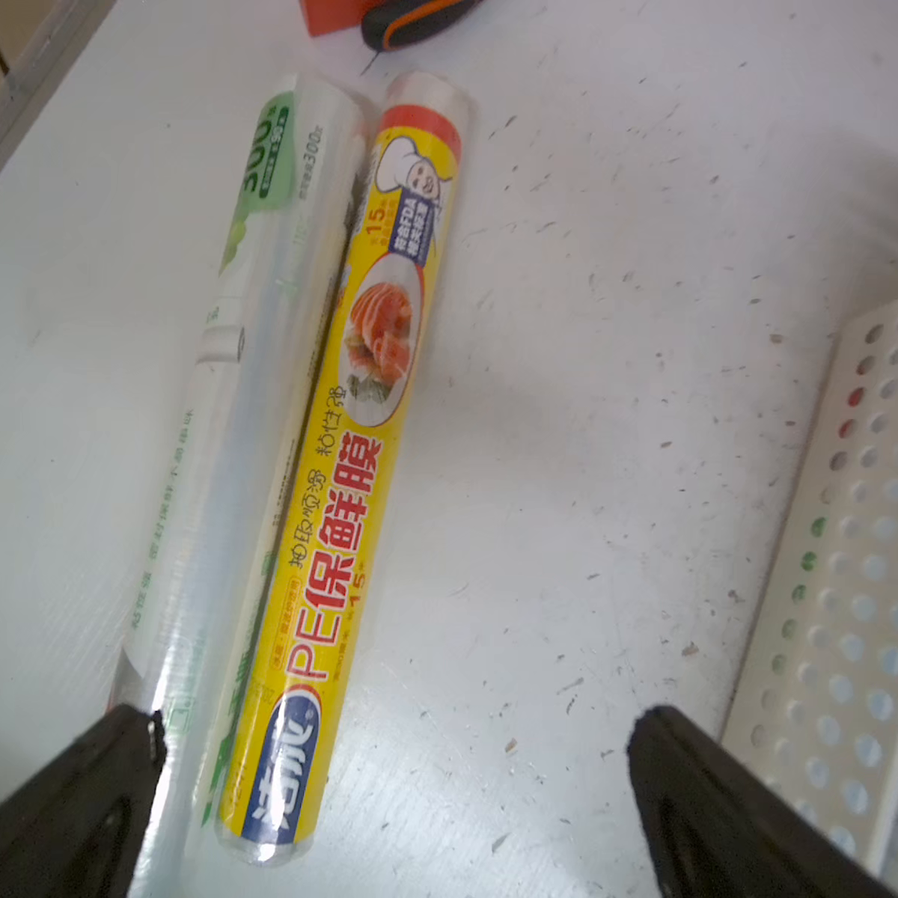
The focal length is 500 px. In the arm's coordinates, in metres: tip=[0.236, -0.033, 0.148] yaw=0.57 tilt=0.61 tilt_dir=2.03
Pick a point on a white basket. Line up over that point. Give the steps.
White basket: at (844, 646)
Going straight down, the gripper lands at: (373, 605)
Error right in the picture ≈ 0.174 m
Error up in the picture ≈ -0.008 m
Picture right, in the arm's axes = (cos(yaw), sin(yaw)) = (cos(0.57), sin(0.57)) = (0.842, 0.540)
Picture up, in the arm's axes = (-sin(yaw), cos(yaw)) = (-0.540, 0.842)
Move = error right × picture right + error up × picture up = 0.174 × (0.842, 0.540) + (-0.008) × (-0.540, 0.842) = (0.151, 0.087) m
Goal = tip + move = (0.236, -0.033) + (0.151, 0.087) = (0.387, 0.054) m
Length of the move = √(0.151² + 0.087²) = 0.174 m
Already lined up (within 0.02 m)? 0.174 ≥ 0.02, so no
